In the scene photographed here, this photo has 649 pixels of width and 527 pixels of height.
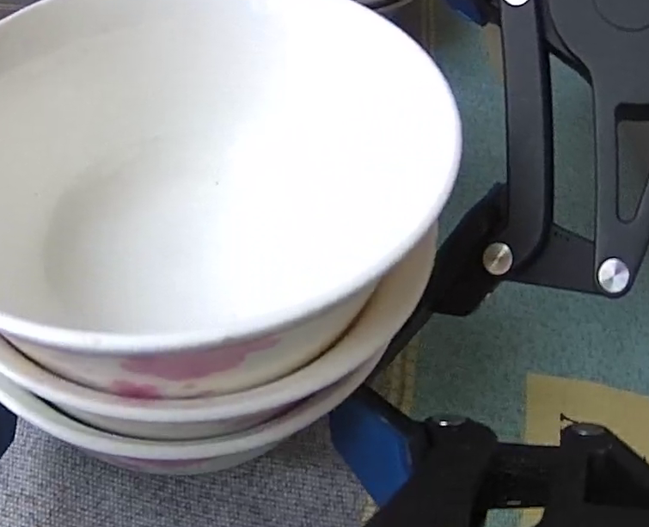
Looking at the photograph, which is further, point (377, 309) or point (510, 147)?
point (510, 147)

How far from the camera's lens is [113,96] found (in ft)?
0.483

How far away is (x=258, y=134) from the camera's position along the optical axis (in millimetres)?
154

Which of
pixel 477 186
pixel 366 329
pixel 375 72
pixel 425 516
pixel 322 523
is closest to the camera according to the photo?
pixel 425 516

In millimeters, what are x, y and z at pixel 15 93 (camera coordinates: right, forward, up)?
(-69, 130, 39)

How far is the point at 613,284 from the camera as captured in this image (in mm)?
131

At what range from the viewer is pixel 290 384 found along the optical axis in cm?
9.6

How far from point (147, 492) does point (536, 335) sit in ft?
0.440

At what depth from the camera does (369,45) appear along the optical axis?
13.4 cm

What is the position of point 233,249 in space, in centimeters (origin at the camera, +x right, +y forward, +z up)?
(-2.1, 14.5, 0.3)

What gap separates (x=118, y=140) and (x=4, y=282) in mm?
49

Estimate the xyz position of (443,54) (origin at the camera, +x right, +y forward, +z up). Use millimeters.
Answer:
(64, 315, 105)

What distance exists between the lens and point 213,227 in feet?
0.485

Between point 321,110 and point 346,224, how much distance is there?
28mm

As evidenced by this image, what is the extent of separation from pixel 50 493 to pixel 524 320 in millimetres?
159

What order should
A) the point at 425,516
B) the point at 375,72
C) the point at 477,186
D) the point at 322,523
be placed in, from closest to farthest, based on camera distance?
1. the point at 425,516
2. the point at 375,72
3. the point at 322,523
4. the point at 477,186

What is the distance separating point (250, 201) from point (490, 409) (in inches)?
3.90

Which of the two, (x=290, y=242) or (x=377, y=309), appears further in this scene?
(x=290, y=242)

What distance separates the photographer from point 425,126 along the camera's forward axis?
0.120m

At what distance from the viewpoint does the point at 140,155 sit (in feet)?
0.500

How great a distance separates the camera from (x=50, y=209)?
13.7 cm

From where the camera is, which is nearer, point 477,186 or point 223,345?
point 223,345

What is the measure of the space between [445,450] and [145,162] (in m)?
0.100
